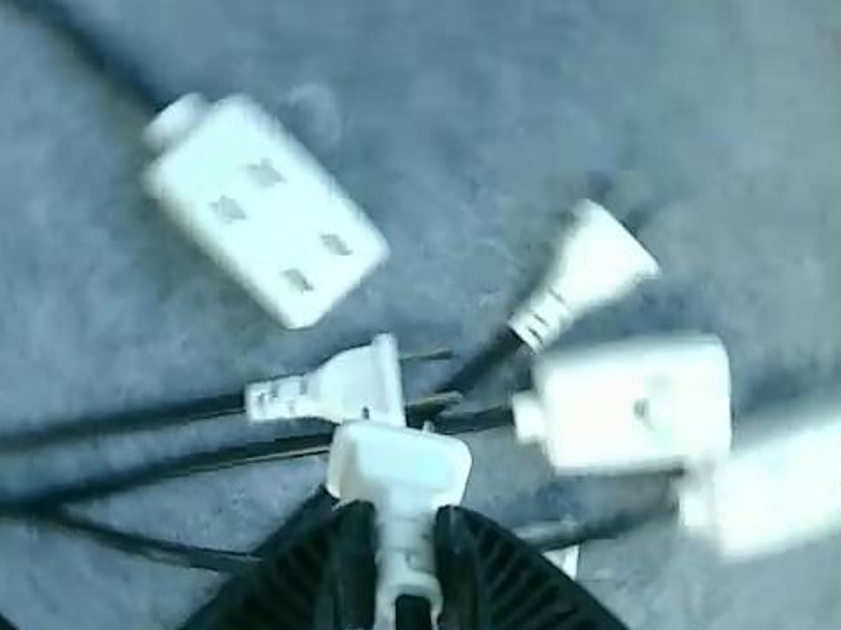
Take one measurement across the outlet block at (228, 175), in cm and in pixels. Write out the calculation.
Actual size ≈ 5.8 cm
Endpoints: (162, 109), (346, 293)
Size in pixels = √((346 - 162)² + (293 - 109)²) = 260 px
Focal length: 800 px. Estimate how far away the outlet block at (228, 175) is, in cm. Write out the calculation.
Distance = focal length × actual size / size in pixels = 800 × 5.8 / 260 = 17.8 cm
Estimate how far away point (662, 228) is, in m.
0.224
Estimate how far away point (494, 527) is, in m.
0.118
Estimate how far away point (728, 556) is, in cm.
25.0
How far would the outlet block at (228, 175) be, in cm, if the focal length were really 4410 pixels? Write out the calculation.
Distance = focal length × actual size / size in pixels = 4410 × 5.8 / 260 = 98.4 cm
